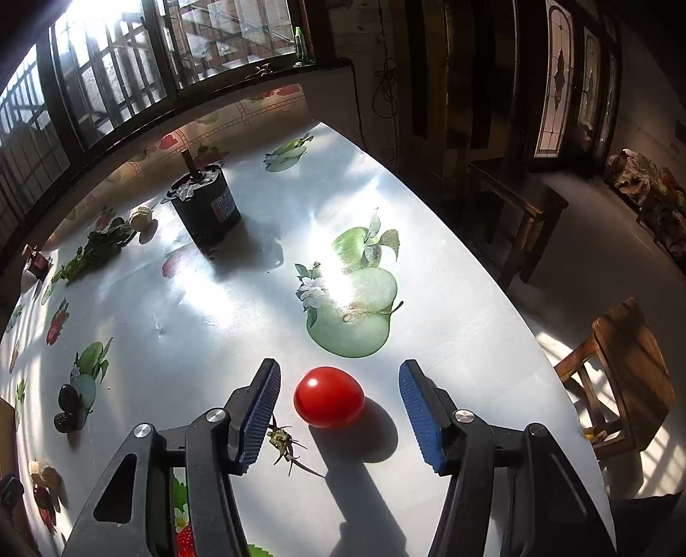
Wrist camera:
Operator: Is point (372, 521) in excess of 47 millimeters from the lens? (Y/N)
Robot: Y
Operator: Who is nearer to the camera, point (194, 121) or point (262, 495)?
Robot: point (262, 495)
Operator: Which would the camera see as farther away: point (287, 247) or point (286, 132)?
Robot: point (286, 132)
